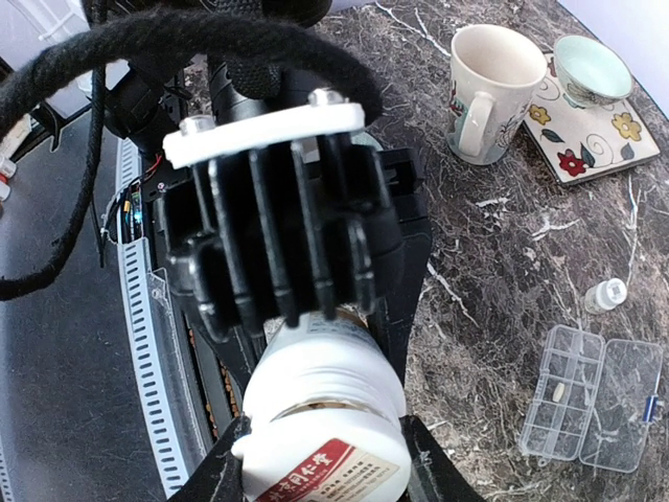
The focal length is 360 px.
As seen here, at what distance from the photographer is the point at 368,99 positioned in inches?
2.52

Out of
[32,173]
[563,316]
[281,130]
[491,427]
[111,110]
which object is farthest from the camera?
[32,173]

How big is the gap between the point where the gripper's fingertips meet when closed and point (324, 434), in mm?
33

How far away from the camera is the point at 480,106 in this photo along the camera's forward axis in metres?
0.263

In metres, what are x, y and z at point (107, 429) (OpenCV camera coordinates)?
(-0.261, 0.213, 0.339)

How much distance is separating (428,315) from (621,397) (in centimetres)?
24.1

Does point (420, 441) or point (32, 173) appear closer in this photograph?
point (420, 441)

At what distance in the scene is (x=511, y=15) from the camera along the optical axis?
0.465 m

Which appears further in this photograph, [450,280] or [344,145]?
[450,280]

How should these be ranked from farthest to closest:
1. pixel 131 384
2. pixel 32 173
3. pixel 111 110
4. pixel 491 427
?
pixel 32 173, pixel 131 384, pixel 111 110, pixel 491 427

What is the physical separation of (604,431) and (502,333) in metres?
0.166

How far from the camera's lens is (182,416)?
0.334 metres

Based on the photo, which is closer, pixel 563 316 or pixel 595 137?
pixel 563 316

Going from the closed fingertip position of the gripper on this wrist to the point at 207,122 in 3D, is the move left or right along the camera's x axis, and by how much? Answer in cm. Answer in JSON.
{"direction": "left", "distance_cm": 2.2}

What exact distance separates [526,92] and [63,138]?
28.76 inches

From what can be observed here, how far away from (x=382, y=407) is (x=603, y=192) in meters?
0.432

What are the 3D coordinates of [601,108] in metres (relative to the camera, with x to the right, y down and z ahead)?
(0.386, -0.200, 0.369)

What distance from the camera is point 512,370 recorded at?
302 millimetres

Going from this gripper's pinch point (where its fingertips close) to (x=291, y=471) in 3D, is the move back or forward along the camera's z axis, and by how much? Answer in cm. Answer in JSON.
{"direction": "back", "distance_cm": 2.7}

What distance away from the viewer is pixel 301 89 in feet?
0.430

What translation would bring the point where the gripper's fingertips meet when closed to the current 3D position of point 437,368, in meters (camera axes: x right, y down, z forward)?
(0.106, 0.059, 0.223)

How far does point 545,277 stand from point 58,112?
828 mm

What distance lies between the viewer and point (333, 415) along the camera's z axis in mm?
67

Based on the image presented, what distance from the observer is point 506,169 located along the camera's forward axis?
372mm

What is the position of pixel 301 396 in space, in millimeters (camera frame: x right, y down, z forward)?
(-5, 33, 77)

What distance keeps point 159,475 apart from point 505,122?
1.682 feet

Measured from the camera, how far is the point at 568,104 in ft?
1.244
